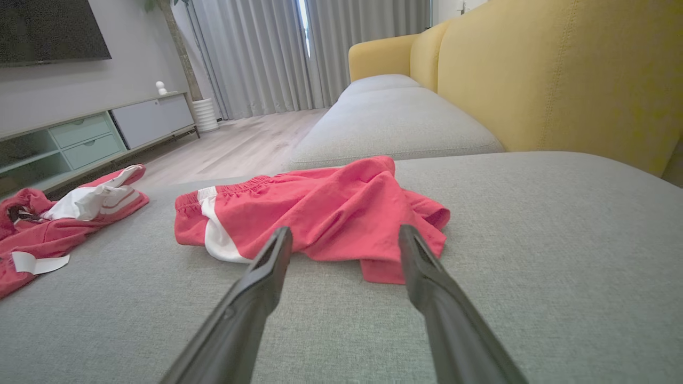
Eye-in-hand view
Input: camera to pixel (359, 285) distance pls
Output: About 21.7 centimetres.
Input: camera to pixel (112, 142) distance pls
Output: About 193.7 centimetres.
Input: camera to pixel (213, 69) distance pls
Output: About 353.0 centimetres.
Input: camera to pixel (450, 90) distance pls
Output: About 116.8 centimetres.
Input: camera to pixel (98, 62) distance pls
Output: About 214.3 centimetres.
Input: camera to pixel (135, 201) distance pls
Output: About 41.6 centimetres.
